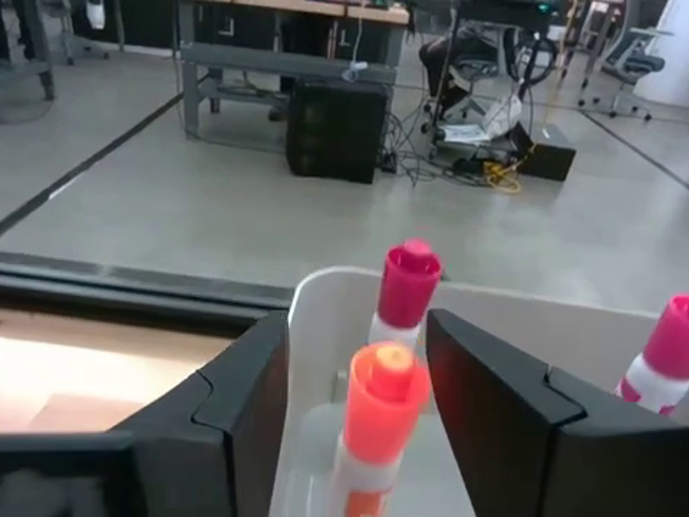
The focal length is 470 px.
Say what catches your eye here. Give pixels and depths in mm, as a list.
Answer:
- orange-capped marker (386, 388): 100 mm

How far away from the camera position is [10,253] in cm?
166.6

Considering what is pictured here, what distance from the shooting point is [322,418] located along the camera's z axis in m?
0.227

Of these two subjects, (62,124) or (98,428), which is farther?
(62,124)

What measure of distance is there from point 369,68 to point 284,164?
69.8cm

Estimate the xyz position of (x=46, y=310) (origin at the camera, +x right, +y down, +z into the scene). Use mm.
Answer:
(-177, 31, 268)

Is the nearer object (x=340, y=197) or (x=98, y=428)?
(x=98, y=428)

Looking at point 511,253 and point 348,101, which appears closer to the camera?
point 511,253

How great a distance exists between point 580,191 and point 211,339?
3.056 metres

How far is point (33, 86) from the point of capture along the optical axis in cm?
328.3

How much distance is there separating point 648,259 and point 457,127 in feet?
4.511

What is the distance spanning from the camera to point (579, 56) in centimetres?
482.8

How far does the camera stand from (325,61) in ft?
8.172

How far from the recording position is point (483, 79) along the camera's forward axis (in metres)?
3.289

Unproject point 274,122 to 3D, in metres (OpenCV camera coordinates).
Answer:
(-0.490, -0.951, 3.243)

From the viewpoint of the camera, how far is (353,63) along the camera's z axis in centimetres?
251.6

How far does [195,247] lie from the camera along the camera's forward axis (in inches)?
73.50

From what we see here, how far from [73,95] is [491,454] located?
12.843ft
